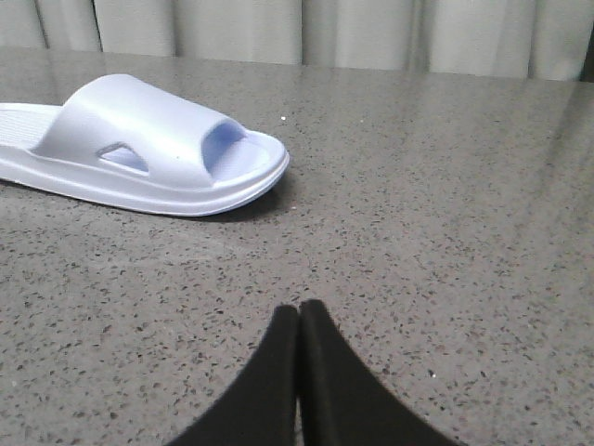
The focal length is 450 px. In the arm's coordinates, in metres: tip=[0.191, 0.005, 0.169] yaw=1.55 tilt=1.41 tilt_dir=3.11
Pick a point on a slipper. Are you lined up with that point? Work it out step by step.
Slipper: at (149, 148)
Spot straight below the gripper: below the image
Error right in the image ≈ -0.082 m
Error up in the image ≈ 0.159 m
Image right, in the arm's axes = (cos(yaw), sin(yaw)) = (cos(1.55), sin(1.55)) = (0.021, 1.000)
Image up, in the arm's axes = (-sin(yaw), cos(yaw)) = (-1.000, 0.021)
Move = error right * image right + error up * image up = -0.082 * (0.021, 1.000) + 0.159 * (-1.000, 0.021) = (-0.161, -0.079) m
Goal = tip + move = (0.191, 0.005) + (-0.161, -0.079) = (0.030, -0.074) m
Distance to move = sqrt((-0.161)^2 + (-0.079)^2) = 0.179 m
Lined up (within 0.02 m)? 0.179 >= 0.02, so no
